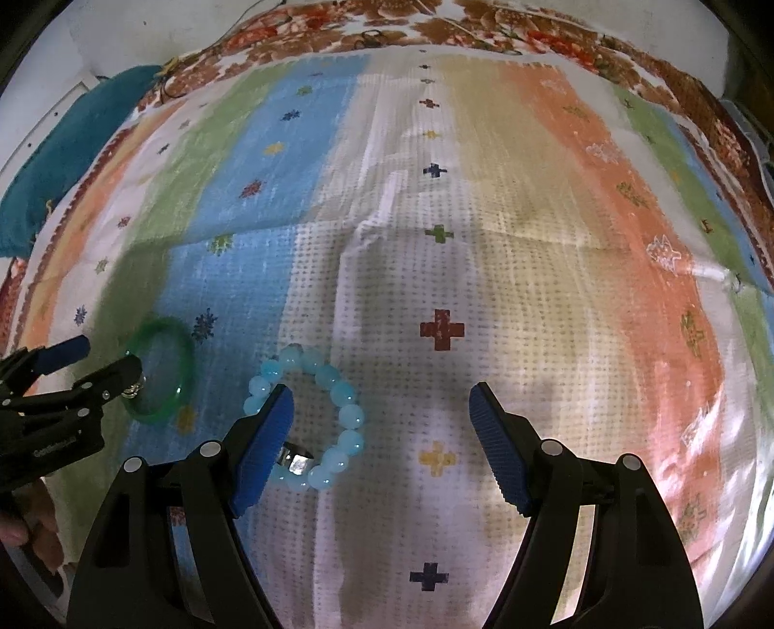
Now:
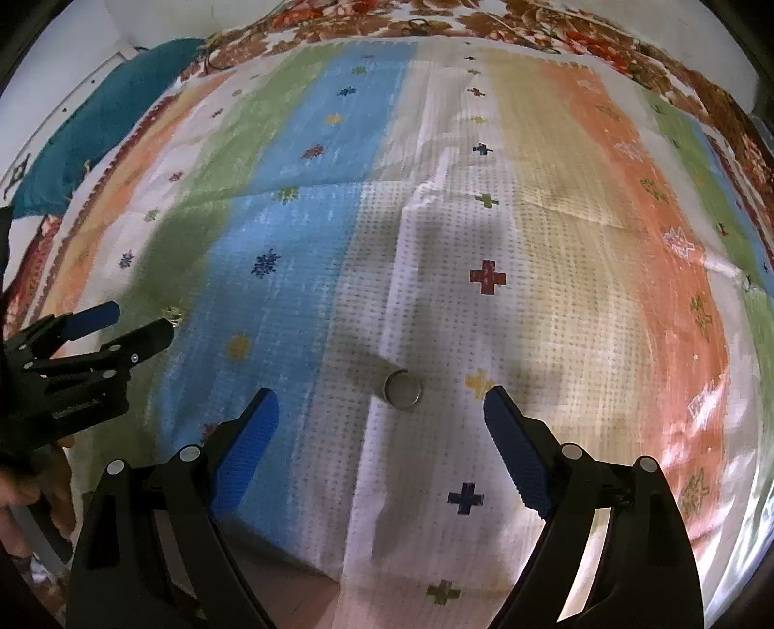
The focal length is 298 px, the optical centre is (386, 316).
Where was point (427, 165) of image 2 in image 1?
[370, 195]
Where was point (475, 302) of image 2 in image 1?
[428, 361]
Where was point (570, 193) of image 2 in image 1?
[538, 213]
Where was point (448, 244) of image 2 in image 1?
[393, 293]
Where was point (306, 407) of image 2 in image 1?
hidden
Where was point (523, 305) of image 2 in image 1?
[486, 360]
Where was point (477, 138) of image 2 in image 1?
[429, 156]
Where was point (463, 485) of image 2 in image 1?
[424, 564]
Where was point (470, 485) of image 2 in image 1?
[433, 564]
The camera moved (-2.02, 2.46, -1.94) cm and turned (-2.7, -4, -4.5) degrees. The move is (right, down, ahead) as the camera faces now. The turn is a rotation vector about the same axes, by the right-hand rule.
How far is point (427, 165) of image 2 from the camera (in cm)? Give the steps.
Match in image 1: (370, 195)
Lens distortion: too large to triangulate
Estimated depth ≈ 19.3 cm
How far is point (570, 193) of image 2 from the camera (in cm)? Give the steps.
Match in image 1: (538, 213)
Lens distortion: too large to triangulate
Estimated depth ≈ 17.2 cm
